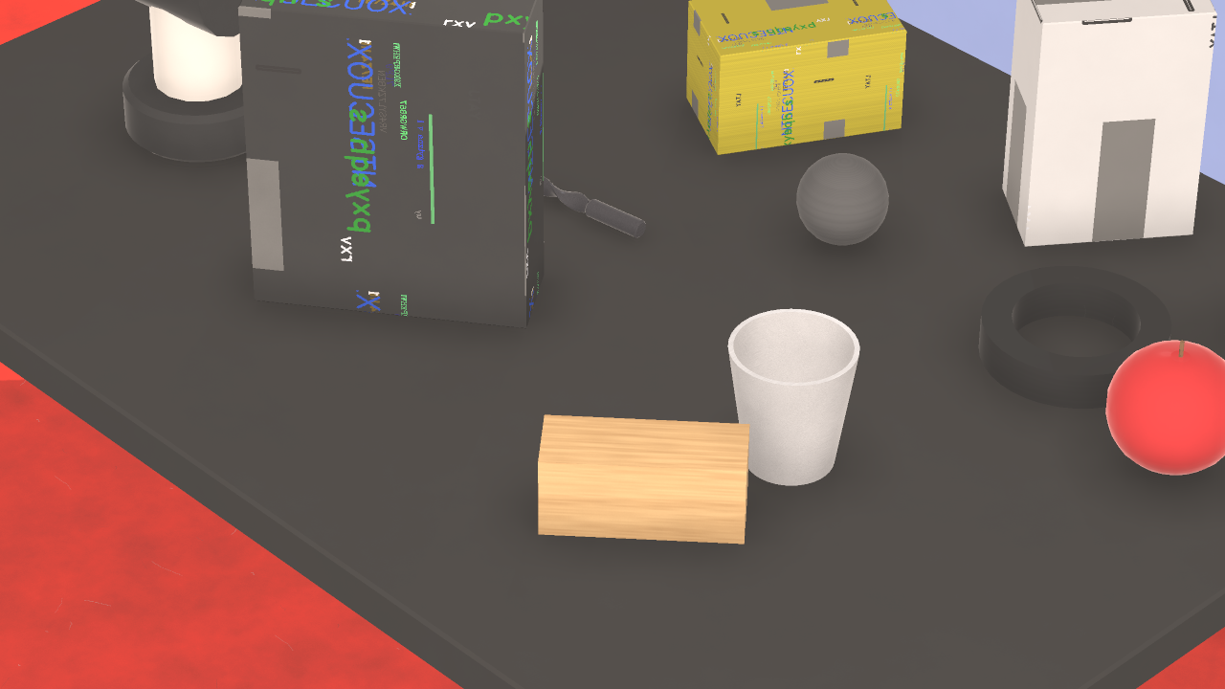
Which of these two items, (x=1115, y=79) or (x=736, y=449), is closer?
(x=736, y=449)

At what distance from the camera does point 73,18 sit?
266.7cm

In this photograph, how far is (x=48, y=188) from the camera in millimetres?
2499

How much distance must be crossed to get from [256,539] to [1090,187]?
56.5 cm

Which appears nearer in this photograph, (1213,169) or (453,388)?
(453,388)

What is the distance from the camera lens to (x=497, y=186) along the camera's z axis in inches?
91.42

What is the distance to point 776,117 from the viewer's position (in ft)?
8.30

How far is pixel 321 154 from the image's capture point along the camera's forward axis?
7.645 ft

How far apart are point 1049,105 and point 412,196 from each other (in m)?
0.39

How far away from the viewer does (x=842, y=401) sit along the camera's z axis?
7.315 feet

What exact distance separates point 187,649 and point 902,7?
770 millimetres

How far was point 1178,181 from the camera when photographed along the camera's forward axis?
2.44m

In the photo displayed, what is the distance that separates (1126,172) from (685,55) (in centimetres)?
34.6

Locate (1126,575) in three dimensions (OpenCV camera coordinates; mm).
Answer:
(284, 128, 2192)

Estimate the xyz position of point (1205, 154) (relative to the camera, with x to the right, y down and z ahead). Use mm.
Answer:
(449, -144, 3011)

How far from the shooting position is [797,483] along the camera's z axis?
2.26 metres

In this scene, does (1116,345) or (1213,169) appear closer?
(1116,345)
